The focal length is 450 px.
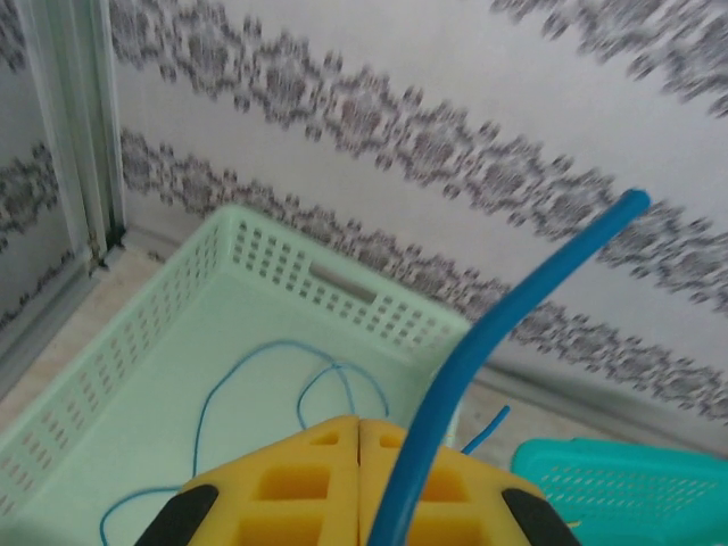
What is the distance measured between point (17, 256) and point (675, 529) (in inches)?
25.10

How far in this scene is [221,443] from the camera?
0.35m

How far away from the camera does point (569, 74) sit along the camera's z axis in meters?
0.28

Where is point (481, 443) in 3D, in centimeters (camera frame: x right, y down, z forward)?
(12.0, 16.0, 42.8)

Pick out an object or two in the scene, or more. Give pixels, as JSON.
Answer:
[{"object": "blue cable", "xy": [514, 305]}]

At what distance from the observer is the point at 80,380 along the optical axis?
0.29m

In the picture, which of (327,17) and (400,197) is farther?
(400,197)

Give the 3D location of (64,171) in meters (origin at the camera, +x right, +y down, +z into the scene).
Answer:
(-0.255, -0.092, 0.386)

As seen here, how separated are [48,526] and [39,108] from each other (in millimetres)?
297

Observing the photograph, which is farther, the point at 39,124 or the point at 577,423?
the point at 577,423

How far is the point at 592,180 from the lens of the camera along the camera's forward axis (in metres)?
0.33

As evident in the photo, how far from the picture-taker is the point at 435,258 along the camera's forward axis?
1.371 ft

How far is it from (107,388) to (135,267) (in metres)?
0.14

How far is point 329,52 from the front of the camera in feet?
1.00

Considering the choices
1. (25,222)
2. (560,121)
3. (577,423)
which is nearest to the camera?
(560,121)

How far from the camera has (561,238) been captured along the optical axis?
0.37 meters

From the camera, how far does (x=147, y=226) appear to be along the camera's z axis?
18.55 inches

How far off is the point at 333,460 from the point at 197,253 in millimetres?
338
